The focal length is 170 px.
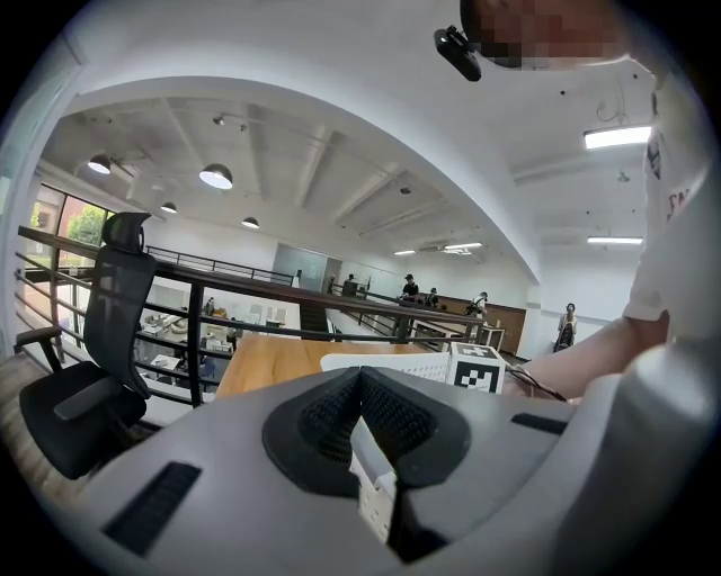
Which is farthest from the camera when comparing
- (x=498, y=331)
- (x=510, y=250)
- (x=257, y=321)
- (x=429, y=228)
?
(x=257, y=321)

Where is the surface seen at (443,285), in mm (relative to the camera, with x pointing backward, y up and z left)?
(-5531, 1, -2981)

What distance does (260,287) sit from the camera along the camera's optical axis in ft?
2.59

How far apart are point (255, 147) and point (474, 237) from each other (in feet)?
20.71

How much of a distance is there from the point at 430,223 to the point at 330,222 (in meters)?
3.81

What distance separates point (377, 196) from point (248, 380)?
15.892 ft

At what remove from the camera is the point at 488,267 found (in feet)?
15.34

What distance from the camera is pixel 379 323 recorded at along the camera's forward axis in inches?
147.40

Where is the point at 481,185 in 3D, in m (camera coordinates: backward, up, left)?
(-1.545, 1.169, -1.443)

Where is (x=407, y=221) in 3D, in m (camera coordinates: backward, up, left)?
(-4.980, 2.002, -1.546)

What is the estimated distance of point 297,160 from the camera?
3.45 meters

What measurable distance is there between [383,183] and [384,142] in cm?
294.2

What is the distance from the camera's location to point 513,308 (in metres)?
3.96

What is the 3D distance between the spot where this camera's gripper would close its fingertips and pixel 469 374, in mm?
150

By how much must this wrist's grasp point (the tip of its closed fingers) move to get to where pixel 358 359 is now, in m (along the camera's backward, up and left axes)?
(-0.137, -0.061, 0.006)

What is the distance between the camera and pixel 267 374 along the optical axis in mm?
452

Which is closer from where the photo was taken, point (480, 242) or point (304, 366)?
point (304, 366)

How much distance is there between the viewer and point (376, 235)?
623.9 cm

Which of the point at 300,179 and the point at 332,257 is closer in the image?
the point at 300,179

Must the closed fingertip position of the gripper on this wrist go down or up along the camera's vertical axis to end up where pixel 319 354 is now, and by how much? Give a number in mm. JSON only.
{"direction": "down", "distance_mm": 242}

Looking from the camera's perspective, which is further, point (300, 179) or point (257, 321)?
point (257, 321)

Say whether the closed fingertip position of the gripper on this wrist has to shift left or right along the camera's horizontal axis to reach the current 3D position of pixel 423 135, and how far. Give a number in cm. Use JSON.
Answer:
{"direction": "right", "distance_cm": 54.7}

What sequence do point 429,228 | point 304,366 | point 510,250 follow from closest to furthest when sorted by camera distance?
point 304,366 → point 510,250 → point 429,228

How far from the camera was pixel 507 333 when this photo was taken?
13.063 ft

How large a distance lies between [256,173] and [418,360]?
5.64 metres

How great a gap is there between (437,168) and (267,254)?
6349 mm

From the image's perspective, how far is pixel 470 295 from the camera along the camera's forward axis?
4.97 metres
